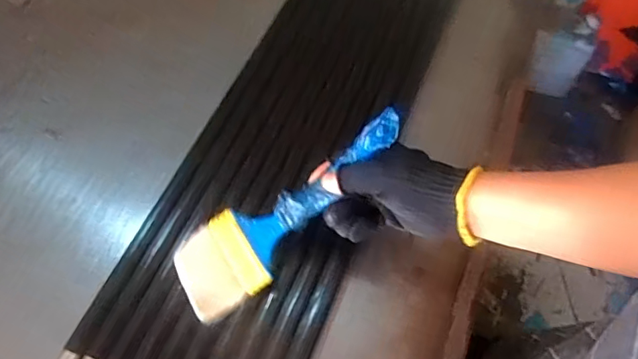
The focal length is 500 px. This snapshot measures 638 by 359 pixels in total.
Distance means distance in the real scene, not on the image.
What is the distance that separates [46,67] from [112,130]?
132 millimetres

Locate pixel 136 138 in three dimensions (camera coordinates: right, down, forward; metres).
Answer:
(-0.215, -0.048, 0.591)

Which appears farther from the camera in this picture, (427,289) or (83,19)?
(83,19)

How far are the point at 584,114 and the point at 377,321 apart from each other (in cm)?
130.4

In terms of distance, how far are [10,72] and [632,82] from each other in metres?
1.534

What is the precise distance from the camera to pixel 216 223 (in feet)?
1.557

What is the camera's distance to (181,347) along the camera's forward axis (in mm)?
450

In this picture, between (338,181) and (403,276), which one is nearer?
(338,181)

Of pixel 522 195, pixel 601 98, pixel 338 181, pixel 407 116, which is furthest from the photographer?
pixel 601 98

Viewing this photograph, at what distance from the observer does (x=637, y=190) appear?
0.340m

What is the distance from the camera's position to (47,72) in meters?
0.624

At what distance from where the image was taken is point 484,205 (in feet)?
1.291

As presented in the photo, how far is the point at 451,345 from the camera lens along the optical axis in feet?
1.549

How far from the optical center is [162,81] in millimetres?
626

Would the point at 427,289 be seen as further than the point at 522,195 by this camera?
Yes

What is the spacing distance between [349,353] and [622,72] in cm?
137.6

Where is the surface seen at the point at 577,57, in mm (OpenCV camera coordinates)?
(708, -335, 1377)

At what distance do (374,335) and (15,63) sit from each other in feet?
1.789

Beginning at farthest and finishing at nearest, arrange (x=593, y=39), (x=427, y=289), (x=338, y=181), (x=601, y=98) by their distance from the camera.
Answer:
(x=601, y=98)
(x=593, y=39)
(x=427, y=289)
(x=338, y=181)

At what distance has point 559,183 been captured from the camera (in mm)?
374

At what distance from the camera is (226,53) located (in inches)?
25.57

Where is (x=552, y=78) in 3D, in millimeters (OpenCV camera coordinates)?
(668, -288, 1435)

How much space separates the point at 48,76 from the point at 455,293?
21.32 inches
